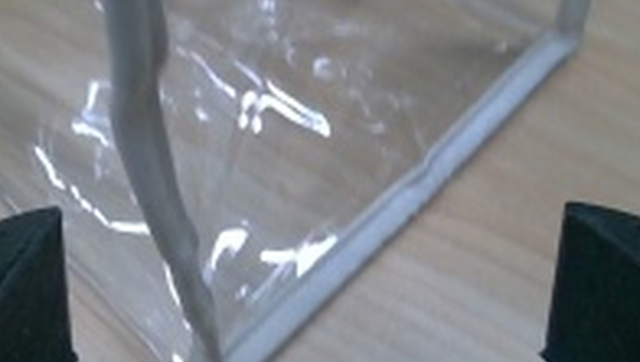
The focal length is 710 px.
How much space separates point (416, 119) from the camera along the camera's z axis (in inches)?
9.71

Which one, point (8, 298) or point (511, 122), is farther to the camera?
point (511, 122)

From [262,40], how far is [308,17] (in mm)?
23

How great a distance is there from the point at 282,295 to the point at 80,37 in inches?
5.13

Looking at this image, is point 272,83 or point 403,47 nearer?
point 272,83

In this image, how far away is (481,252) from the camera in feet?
0.699

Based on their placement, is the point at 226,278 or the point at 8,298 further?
the point at 226,278

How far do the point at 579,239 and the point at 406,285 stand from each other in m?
0.112

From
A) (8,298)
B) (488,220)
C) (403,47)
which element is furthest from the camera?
(403,47)

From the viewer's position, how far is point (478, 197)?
0.745ft

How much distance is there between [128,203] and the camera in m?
0.208

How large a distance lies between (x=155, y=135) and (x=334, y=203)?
11.0cm

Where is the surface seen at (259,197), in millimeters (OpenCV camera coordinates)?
(-19, 5, 217)

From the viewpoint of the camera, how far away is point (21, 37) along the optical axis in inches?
9.95

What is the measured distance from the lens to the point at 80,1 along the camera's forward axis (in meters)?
0.270

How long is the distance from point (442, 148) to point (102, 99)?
0.377 feet

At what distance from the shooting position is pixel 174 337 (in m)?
0.182

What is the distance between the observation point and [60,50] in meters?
0.251

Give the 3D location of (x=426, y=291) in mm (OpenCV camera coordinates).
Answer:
(29, 31, 202)

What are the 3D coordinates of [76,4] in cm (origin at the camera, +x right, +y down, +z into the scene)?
(-9.4, -6.8, 26.9)

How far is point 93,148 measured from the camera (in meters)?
0.222

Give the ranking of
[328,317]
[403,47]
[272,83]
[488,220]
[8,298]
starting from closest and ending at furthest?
[8,298] → [328,317] → [488,220] → [272,83] → [403,47]

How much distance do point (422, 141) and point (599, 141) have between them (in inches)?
2.39
